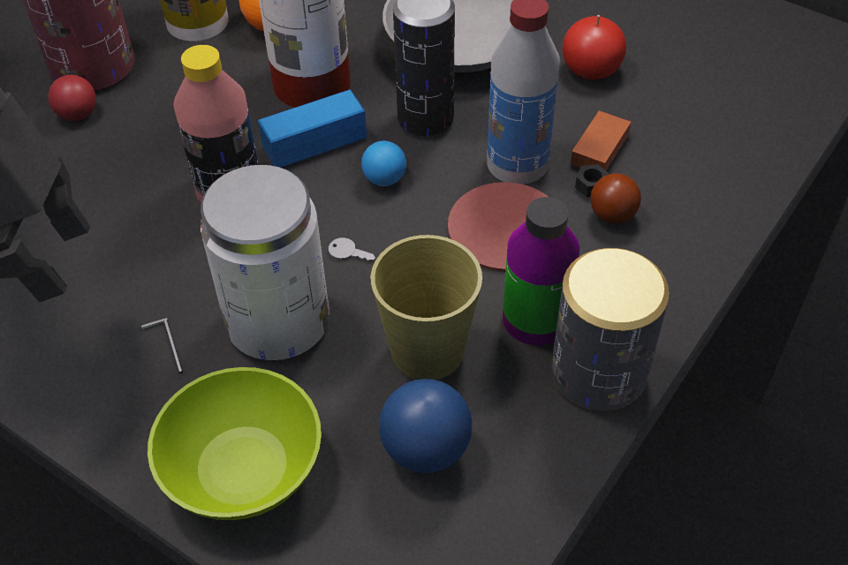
camera-to-jar near (266, 260) distance: 76.1 centimetres.
the block near (313, 129) observed depth: 97.6 centimetres.
lens-to-spot at (617, 366) distance: 77.4 centimetres.
the spot at (769, 364) distance from viewpoint: 156.4 centimetres.
the ball near (71, 97) distance from viewpoint: 100.4 centimetres.
